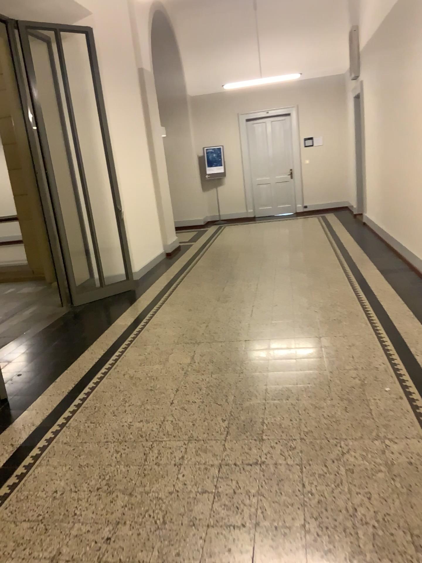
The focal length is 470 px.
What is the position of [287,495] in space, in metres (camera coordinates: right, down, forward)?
(0.34, 0.97, 2.07)

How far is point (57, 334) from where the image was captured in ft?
14.9

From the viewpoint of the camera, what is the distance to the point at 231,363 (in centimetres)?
347

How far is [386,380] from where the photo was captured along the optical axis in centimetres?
295

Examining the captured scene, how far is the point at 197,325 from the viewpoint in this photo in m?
4.31

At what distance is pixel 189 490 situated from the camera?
218cm

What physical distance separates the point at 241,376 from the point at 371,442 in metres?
1.07

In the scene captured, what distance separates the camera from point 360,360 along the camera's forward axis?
327cm

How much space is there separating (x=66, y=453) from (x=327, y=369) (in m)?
1.74

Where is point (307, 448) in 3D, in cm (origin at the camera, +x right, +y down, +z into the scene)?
(49, 88, 237)

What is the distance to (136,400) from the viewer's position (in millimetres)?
3076

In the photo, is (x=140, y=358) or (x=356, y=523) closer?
(x=356, y=523)

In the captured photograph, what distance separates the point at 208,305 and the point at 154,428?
2194 millimetres

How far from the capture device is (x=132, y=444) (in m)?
2.60

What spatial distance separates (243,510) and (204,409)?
34.9 inches

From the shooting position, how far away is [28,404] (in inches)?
126

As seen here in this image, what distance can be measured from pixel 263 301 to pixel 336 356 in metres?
1.48

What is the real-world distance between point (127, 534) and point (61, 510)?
0.39 m

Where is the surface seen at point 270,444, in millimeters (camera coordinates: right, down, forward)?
(314, 878, 2441)
